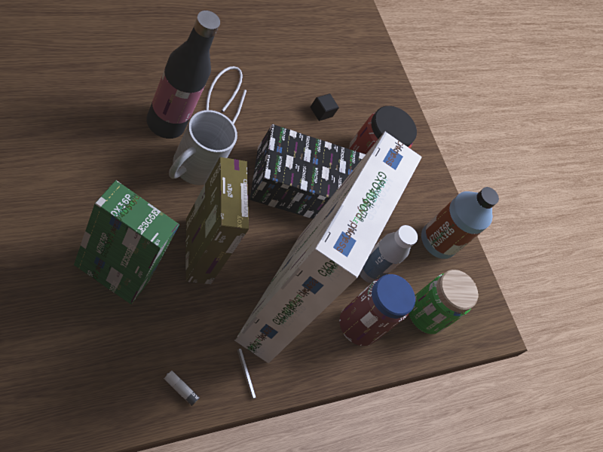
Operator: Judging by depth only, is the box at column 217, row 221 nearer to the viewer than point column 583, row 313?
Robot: Yes
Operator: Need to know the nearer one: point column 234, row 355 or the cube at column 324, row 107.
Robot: Point column 234, row 355
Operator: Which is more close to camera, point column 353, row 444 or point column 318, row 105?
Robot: Point column 318, row 105
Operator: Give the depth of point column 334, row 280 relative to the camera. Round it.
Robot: 0.9 meters
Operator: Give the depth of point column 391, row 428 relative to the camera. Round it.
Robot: 2.0 meters
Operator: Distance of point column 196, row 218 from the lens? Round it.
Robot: 1.1 meters
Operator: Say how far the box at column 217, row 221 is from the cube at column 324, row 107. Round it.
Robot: 0.4 meters
